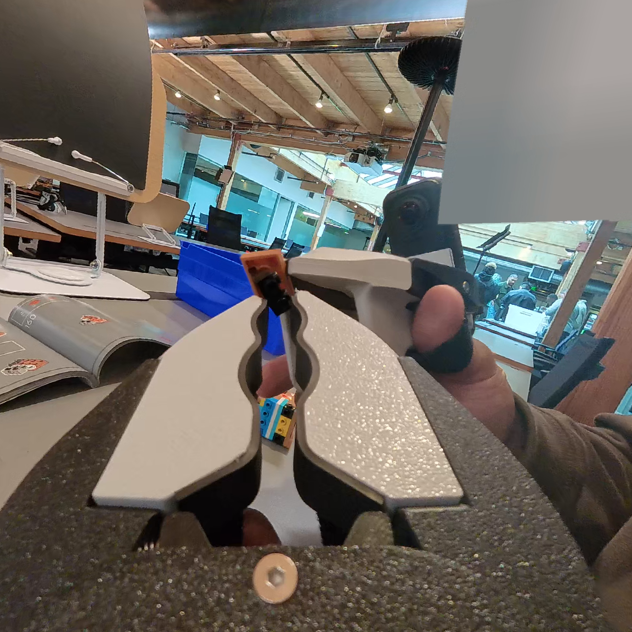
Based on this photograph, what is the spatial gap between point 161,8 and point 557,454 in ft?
14.71

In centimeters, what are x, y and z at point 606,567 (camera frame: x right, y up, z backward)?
(17.2, -15.1, -23.8)

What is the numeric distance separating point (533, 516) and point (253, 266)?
0.349ft

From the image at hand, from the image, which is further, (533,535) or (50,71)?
(50,71)

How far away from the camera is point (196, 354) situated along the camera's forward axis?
9.4 centimetres

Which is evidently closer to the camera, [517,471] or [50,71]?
[517,471]

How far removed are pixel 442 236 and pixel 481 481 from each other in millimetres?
209

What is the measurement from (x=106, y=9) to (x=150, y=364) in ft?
2.46

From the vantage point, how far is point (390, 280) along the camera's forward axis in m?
0.16

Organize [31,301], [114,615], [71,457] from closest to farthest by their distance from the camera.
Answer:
1. [114,615]
2. [71,457]
3. [31,301]

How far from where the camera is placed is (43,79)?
0.49 meters

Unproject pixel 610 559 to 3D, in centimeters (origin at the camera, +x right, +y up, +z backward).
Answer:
(17.5, -14.7, -24.0)

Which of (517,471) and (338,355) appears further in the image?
(338,355)

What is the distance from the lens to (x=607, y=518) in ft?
0.89

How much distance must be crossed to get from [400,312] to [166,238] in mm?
2255

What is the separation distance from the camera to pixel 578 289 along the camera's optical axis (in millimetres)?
5116

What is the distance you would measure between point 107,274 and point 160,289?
9.6 centimetres

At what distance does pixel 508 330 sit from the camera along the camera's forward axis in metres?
4.96

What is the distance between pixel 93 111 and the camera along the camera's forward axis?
1.796 feet

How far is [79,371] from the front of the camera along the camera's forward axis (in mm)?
263

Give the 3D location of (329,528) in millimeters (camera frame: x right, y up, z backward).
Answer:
(7, -130, -225)

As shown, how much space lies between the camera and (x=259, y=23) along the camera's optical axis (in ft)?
8.96

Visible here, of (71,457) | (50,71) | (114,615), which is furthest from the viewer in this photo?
(50,71)
